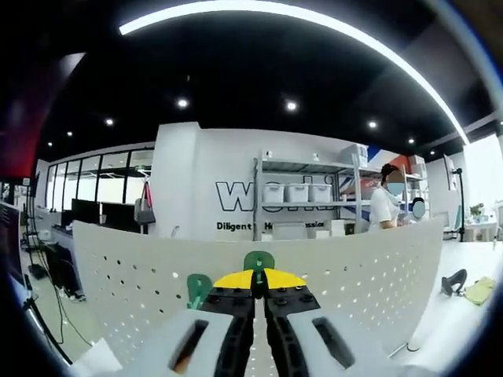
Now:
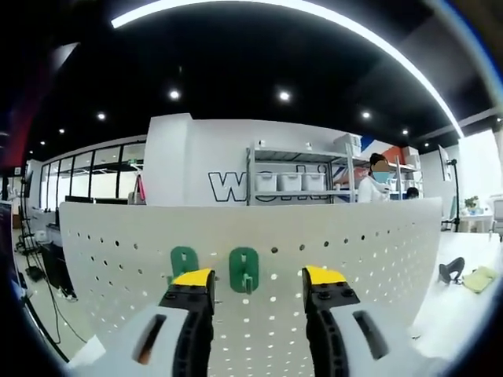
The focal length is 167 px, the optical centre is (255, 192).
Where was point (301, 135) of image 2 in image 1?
[308, 145]
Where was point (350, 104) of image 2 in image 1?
[356, 114]
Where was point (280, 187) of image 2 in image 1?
[287, 198]
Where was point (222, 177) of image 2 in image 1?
[229, 187]
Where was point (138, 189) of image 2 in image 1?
[146, 196]
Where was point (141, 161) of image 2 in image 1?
[149, 167]
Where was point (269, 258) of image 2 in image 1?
hidden
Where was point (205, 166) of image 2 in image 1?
[212, 175]
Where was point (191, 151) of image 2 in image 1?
[198, 160]
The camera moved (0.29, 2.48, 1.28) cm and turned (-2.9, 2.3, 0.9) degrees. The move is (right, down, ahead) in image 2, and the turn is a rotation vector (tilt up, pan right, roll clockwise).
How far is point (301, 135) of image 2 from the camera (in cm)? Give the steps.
In image 1: (308, 145)
Lens distortion: small
With the camera's turn undone = (308, 145) rotated by (2.9, -2.3, -0.9) degrees = (301, 136)
Shift in y = 136 - 135 = 1 px, too small to triangulate
Depth by eye: about 285.2 cm
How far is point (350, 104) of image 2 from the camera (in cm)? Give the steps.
In image 1: (356, 114)
Lens distortion: too large to triangulate
Depth by eye: about 249.3 cm
